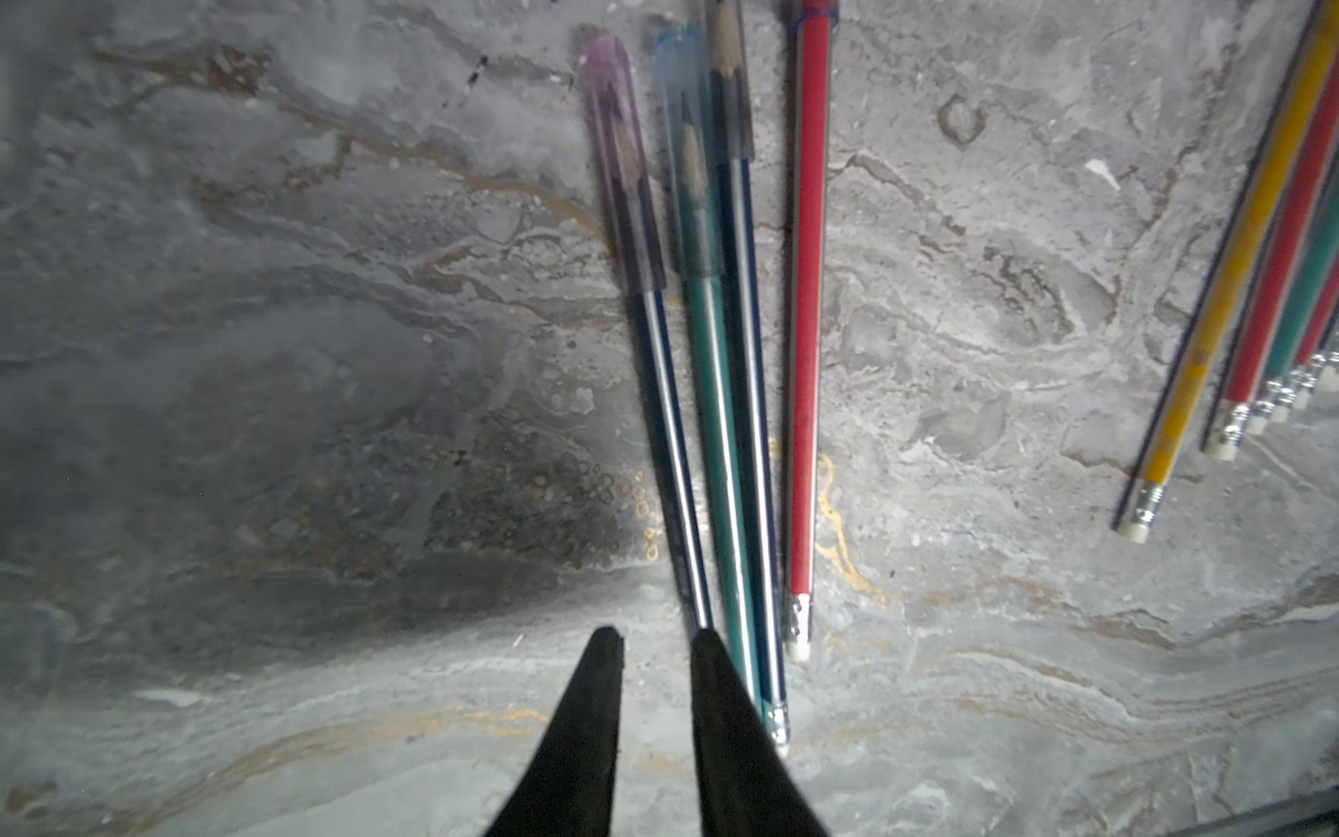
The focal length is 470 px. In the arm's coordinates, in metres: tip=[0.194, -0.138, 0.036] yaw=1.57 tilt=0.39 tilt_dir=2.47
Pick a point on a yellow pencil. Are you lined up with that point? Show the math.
Yellow pencil: pixel (1192, 361)
Where the gripper would land: (632, 582)
Gap right in the image ≈ 0.182 m
Gap up in the image ≈ 0.049 m
Image right, in the arm's axes = (cos(yaw), sin(yaw)) = (cos(1.57), sin(1.57)) = (0.001, 1.000)
Image up, in the arm's axes = (-sin(yaw), cos(yaw)) = (-1.000, 0.001)
Move = gap right × image right + gap up × image up = 0.182 × (0.001, 1.000) + 0.049 × (-1.000, 0.001) = (-0.049, 0.182) m
New position = tip + move = (0.194, -0.138) + (-0.049, 0.182) = (0.145, 0.044) m
Length of the move = √((-0.049)² + 0.182²) = 0.188 m
Lined up (within 0.02 m)? 0.188 ≥ 0.02, so no
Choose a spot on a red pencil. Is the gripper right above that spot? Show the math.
Red pencil: pixel (802, 507)
Where the gripper would land: (632, 582)
Gap right in the image ≈ 0.046 m
Gap up in the image ≈ 0.017 m
Image right, in the arm's axes = (cos(yaw), sin(yaw)) = (cos(1.57), sin(1.57)) = (0.001, 1.000)
Image up, in the arm's axes = (-sin(yaw), cos(yaw)) = (-1.000, 0.001)
Move = gap right × image right + gap up × image up = 0.046 × (0.001, 1.000) + 0.017 × (-1.000, 0.001) = (-0.017, 0.046) m
New position = tip + move = (0.194, -0.138) + (-0.017, 0.046) = (0.177, -0.092) m
Length of the move = √((-0.017)² + 0.046²) = 0.049 m
Lined up (within 0.02 m)? 0.049 ≥ 0.02, so no
